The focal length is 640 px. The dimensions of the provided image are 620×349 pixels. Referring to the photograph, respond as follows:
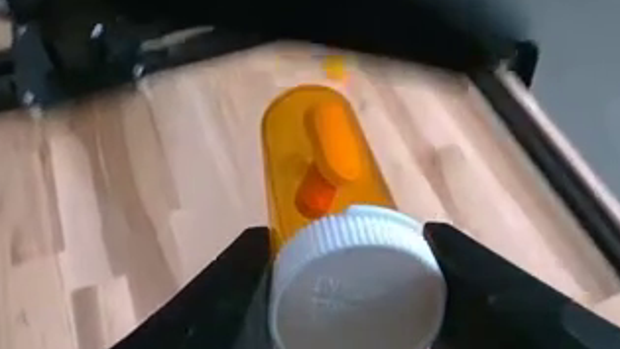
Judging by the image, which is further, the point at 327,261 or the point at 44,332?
the point at 44,332

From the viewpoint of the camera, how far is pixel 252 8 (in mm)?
113

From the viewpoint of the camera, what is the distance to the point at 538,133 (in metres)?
0.581

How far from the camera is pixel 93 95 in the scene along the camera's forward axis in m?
0.627

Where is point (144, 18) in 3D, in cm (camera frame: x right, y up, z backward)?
(-3.2, 3.0, -12.0)

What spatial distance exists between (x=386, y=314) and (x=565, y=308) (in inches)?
0.98

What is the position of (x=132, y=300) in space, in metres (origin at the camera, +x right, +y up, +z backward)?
(-0.137, -0.097, -0.495)

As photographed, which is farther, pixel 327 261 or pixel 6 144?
pixel 6 144

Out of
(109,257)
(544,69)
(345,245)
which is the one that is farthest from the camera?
(544,69)

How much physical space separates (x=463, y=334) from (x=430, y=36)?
0.051m

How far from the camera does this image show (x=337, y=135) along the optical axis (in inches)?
4.73

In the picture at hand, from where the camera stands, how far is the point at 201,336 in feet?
0.220

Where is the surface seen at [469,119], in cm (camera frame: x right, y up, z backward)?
(15.0, 5.3, -60.6)

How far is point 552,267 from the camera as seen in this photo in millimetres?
512

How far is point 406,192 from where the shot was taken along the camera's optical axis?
556 mm

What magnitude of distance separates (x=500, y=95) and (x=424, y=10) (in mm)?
534

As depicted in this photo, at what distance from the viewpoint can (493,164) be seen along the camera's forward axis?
0.574 metres

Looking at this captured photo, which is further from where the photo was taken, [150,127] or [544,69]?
[544,69]

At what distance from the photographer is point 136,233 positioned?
531 mm

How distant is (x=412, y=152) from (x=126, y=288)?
0.896 ft

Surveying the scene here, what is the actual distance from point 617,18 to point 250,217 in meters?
1.877

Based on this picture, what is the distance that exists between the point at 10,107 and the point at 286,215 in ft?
1.932

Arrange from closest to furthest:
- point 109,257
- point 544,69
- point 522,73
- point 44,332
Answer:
1. point 44,332
2. point 109,257
3. point 522,73
4. point 544,69
